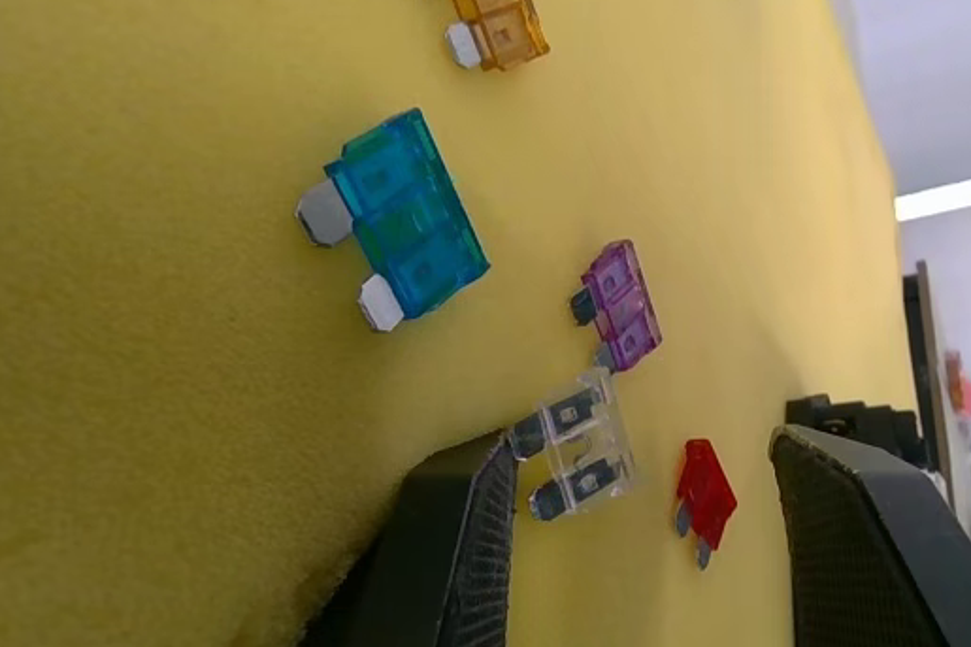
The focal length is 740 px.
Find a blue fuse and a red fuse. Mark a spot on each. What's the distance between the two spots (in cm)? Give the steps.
Blue fuse: pixel (387, 195), depth ≈ 7.8 cm
Red fuse: pixel (706, 493), depth ≈ 14.7 cm
Gap in the image plane ≈ 6.2 cm
Depth gap = 14.7 - 7.8 = 6.9 cm
Total distance = sqrt(gap in the image plane^2 + depth gap^2) = sqrt(6.2^2 + 6.9^2) = 9.3 cm
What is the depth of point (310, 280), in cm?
7.3
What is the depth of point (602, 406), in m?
0.106
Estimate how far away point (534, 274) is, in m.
0.109
